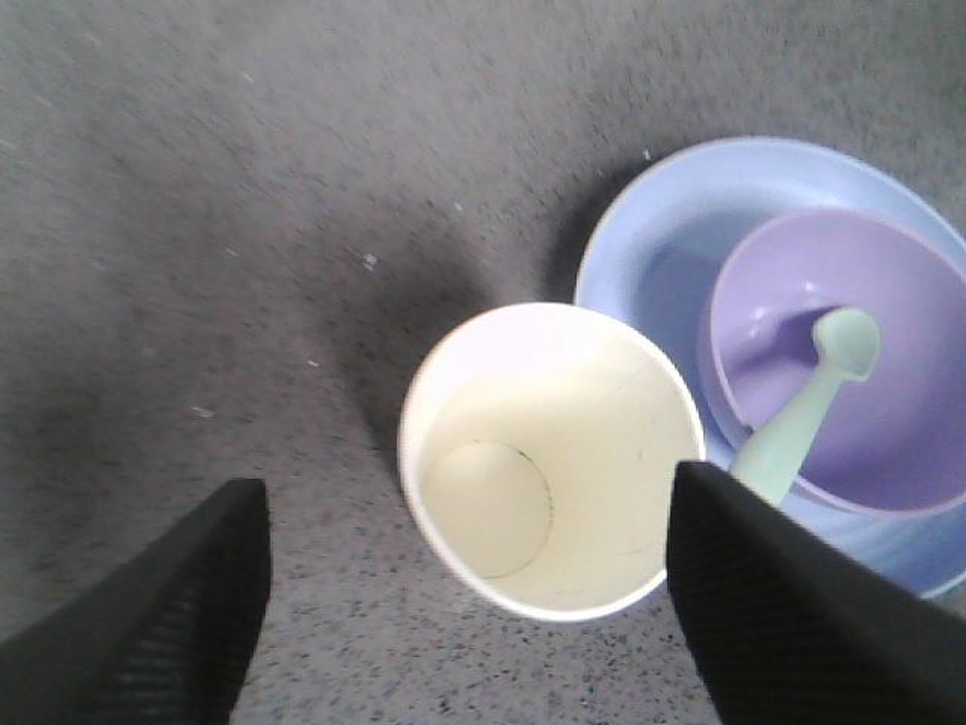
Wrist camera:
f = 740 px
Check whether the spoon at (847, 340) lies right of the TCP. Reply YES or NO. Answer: YES
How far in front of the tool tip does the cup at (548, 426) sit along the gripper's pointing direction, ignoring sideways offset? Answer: 14.6cm
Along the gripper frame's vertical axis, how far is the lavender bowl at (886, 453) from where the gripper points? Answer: 10.4cm down
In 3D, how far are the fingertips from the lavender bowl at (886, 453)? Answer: 28.9cm
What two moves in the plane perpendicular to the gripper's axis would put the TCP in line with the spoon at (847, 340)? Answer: 18.4cm right; 6.4cm down
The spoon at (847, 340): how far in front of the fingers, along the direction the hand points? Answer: 22.4cm
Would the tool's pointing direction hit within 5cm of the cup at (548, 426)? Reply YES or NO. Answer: NO
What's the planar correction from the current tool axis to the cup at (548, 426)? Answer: 3.3cm right; 6.5cm down
